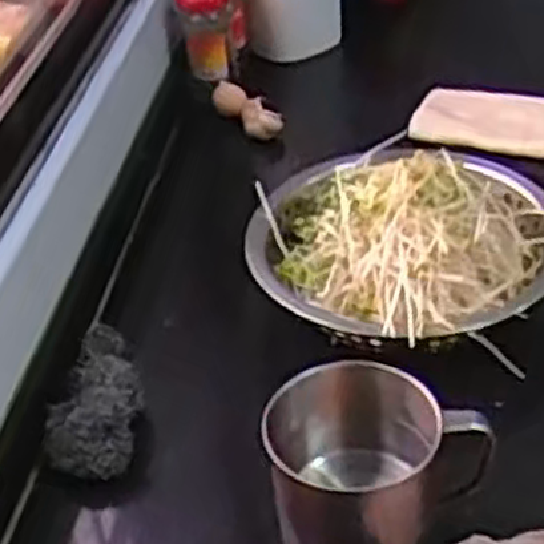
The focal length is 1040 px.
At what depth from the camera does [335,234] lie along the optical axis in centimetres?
88.2

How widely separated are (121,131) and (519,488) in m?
0.515

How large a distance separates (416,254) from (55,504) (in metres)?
0.340

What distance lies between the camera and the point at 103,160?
98.4cm

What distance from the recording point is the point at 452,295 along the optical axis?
0.833 metres

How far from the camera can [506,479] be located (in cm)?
81.4

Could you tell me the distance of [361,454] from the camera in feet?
2.470

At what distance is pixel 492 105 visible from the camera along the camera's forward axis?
1196 mm

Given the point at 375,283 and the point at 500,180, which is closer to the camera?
the point at 375,283

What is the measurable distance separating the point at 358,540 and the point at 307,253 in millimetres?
305

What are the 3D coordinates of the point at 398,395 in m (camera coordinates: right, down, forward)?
(0.088, 0.086, 0.723)

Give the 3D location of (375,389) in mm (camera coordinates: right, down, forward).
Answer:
(73, 82, 733)

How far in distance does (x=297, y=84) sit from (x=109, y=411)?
2.457ft

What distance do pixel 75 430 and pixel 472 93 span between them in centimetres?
67.0

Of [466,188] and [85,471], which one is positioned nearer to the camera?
[85,471]

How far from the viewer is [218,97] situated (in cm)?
127.4

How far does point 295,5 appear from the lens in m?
1.344

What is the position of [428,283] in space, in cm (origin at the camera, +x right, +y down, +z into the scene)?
(12.4, 0.9, 82.3)

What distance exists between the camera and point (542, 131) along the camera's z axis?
1.147 m

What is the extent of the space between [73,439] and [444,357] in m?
0.299
